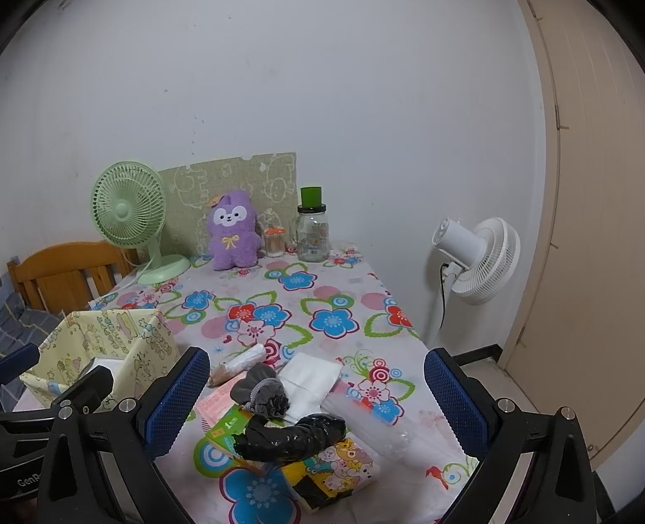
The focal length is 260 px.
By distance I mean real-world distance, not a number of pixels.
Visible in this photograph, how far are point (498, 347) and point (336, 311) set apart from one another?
126.4cm

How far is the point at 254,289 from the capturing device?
1.782ft

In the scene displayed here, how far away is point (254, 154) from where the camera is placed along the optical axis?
0.690m

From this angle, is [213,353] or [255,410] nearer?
[255,410]

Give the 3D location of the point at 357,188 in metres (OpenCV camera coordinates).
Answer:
(0.108, -0.228, 0.770)

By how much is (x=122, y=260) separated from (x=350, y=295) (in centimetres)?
75.4

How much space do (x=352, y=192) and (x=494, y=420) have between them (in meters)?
0.766

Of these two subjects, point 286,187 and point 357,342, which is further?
point 286,187

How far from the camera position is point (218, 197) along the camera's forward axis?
695 mm

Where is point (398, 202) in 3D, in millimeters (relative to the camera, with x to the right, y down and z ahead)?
(247, -195, 802)

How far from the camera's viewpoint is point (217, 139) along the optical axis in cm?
65.3

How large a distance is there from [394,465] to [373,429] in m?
0.050

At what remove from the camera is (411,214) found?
822 mm

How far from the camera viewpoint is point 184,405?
7.5 centimetres

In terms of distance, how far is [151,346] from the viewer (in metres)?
0.243

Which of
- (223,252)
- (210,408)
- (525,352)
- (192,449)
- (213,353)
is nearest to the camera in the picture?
(192,449)

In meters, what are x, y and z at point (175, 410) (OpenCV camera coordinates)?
(-0.052, 0.052, 0.069)

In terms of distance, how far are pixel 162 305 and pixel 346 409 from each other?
1.481 feet

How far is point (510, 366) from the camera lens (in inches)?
41.25

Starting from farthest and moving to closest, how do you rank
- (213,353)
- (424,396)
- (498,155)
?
(498,155) → (213,353) → (424,396)

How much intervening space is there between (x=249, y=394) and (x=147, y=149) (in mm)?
783

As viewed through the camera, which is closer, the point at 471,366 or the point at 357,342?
the point at 357,342

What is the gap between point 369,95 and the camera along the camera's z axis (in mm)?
661
